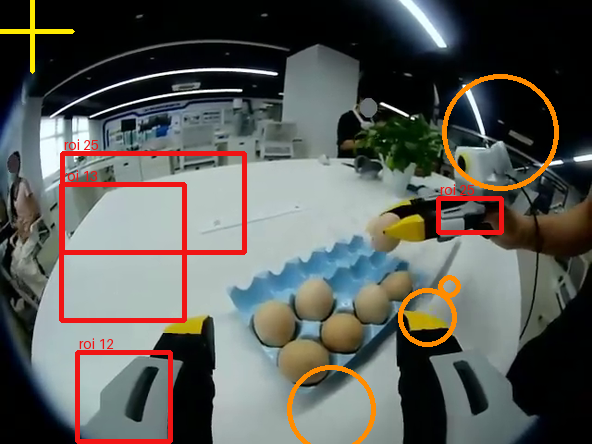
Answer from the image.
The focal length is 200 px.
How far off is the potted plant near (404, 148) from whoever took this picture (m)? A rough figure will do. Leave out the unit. 0.61
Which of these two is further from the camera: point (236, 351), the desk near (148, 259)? desk near (148, 259)
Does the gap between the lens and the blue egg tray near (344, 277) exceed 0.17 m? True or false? True.
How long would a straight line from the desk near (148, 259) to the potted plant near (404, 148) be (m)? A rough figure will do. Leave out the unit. 0.81
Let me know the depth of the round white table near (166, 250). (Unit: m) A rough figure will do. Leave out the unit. 0.30
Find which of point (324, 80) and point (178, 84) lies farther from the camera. point (178, 84)
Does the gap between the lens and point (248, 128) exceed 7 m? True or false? False.
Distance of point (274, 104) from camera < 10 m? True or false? True.
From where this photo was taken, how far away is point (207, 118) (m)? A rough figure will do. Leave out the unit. 5.46
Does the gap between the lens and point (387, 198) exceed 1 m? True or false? False.
